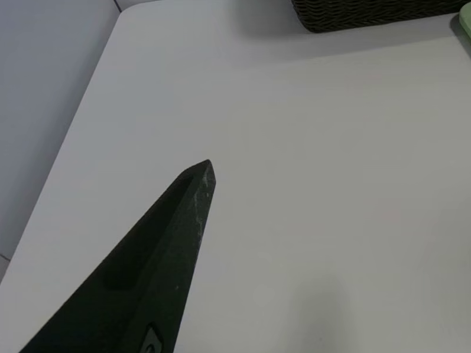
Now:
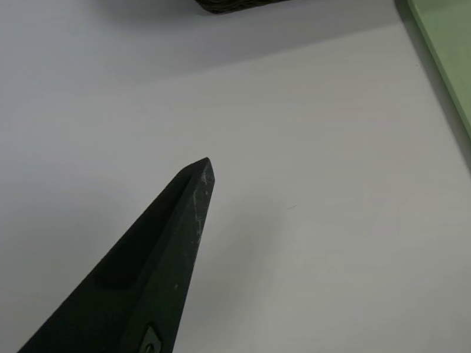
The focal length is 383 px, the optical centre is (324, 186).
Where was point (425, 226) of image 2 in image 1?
[469, 155]
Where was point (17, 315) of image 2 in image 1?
[140, 184]
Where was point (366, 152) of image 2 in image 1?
[420, 106]
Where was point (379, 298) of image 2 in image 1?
[422, 200]
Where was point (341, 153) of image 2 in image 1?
[399, 106]
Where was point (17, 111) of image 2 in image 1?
[176, 79]
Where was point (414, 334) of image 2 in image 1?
[454, 228]
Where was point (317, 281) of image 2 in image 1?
[368, 183]
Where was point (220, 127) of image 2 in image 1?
[307, 90]
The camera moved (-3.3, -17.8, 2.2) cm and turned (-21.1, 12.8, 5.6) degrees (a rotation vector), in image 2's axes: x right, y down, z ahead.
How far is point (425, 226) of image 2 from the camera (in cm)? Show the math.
Same point in image 1: (469, 155)
Lens distortion: small
Without the rotation = (469, 155) rotated by (21.1, -12.8, -5.6) degrees = (376, -3)
Parallax in y = -3 - 226 = -229 px
Pixels from centre = -3 - 186 = -189 px
Depth = (focal length * move down - pixels from centre * move ahead) / parallax = (383 * (-17.8) - (-189) * 2.2) / (-229) = (-6817.4 - (-415.8)) / (-229) = -6401.6 / (-229) = 28.0 cm
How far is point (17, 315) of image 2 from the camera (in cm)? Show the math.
Same point in image 1: (140, 184)
Lens distortion: too large to triangulate
Depth by eye ≈ 24.5 cm
